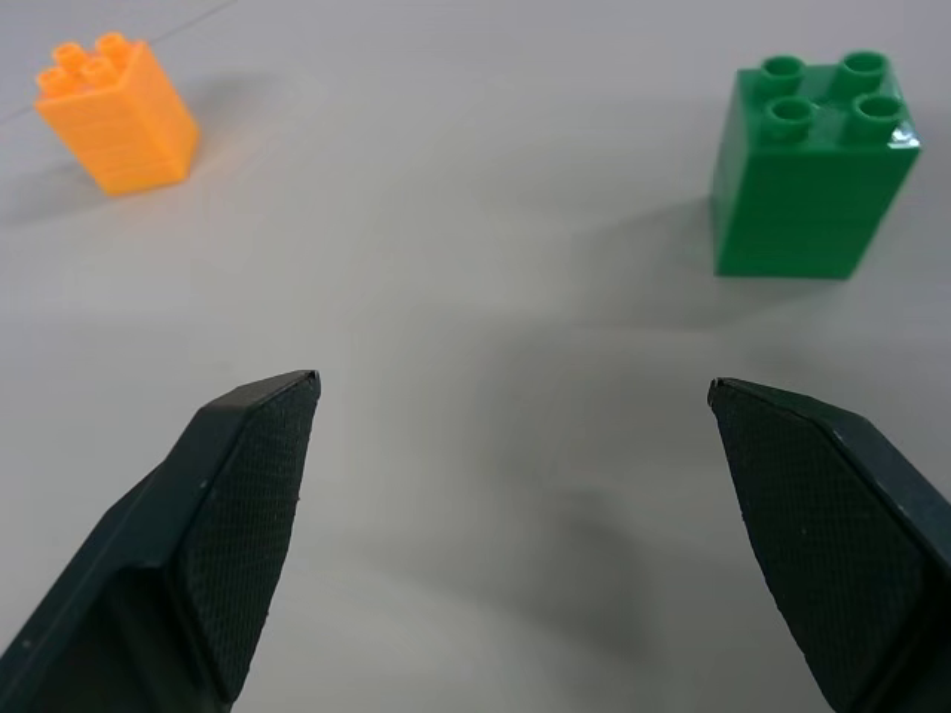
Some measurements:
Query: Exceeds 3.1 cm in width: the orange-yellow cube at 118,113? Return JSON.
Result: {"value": true}
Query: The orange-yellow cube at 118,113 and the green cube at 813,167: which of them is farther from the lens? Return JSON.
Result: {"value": "orange-yellow cube"}
